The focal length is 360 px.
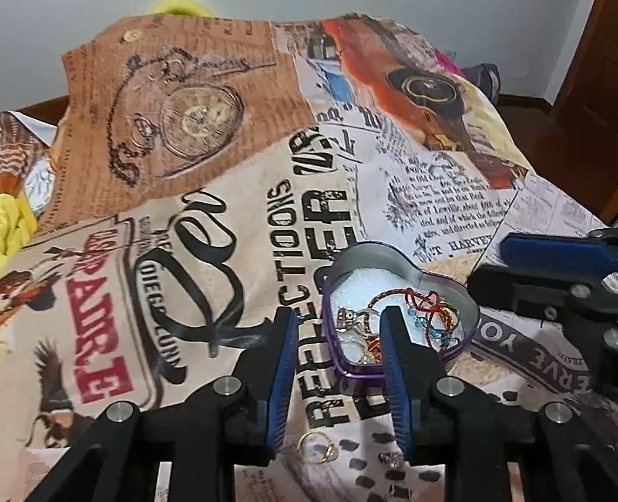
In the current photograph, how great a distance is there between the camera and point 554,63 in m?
1.597

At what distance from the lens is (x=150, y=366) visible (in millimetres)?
220

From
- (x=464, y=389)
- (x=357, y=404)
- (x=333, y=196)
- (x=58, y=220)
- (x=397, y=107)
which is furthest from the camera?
(x=397, y=107)

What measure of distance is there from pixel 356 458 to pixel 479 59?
6.302 ft

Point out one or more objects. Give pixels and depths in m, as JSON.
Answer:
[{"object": "bedspread", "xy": [105, 295], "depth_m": 0.233}]

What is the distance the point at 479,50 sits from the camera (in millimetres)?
1473

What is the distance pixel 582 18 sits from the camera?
1272mm

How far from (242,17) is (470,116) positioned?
1.007 meters

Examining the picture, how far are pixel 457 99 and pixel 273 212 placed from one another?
20.35 inches

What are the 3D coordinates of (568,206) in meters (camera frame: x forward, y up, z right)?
(0.325, 0.045, 0.287)

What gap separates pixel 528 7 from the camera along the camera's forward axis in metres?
1.279

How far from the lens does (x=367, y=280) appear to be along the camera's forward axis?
241mm

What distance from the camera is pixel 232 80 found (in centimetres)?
50.7

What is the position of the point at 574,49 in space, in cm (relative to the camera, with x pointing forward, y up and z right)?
(141.6, 115.2, 151.6)

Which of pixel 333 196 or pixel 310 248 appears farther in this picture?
pixel 333 196

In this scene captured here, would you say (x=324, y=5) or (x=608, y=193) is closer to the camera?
(x=324, y=5)

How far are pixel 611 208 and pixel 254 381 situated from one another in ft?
4.623

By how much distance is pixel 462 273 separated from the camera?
0.873 ft
